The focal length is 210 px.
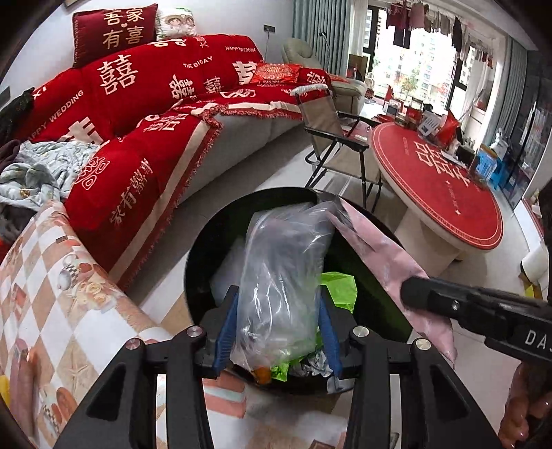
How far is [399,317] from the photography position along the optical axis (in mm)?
165

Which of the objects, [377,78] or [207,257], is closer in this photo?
[207,257]

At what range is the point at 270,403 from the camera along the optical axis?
0.424 ft

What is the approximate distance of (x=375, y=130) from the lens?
0.838 m

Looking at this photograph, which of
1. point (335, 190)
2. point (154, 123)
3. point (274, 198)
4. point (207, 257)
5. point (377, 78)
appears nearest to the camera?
point (207, 257)

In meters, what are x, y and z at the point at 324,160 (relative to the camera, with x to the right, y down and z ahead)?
(0.197, -0.322, 0.845)

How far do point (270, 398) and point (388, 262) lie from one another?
0.444 ft

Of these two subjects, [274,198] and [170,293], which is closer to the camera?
[274,198]

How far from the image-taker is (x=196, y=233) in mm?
950

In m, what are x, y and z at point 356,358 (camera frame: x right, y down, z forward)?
(0.029, 0.045, 0.065)

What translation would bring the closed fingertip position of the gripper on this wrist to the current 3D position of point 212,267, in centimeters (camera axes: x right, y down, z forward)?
(-6.6, -0.4, 7.5)

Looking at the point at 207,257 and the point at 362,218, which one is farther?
the point at 207,257

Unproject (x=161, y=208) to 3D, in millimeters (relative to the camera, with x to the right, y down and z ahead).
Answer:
(-447, -108, 732)

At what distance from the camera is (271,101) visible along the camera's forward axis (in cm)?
110.2

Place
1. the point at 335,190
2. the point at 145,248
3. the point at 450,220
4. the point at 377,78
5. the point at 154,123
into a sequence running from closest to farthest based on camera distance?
the point at 450,220 → the point at 145,248 → the point at 154,123 → the point at 335,190 → the point at 377,78

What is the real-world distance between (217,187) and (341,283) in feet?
3.406

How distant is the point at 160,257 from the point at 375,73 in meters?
4.718

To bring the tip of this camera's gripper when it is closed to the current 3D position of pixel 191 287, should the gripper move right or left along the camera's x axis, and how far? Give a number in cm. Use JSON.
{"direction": "left", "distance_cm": 7.0}

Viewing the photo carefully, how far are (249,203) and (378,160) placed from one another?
0.594 metres

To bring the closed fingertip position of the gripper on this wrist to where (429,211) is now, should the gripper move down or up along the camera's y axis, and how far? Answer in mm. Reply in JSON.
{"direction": "up", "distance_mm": 101}

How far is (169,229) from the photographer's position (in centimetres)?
94.5

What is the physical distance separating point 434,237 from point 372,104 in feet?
12.353

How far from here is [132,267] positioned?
68.6cm

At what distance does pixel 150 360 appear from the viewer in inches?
2.42

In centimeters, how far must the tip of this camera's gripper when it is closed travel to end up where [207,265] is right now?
9.6

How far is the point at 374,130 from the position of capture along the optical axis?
2.749 ft

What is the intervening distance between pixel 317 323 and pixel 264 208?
16.9cm
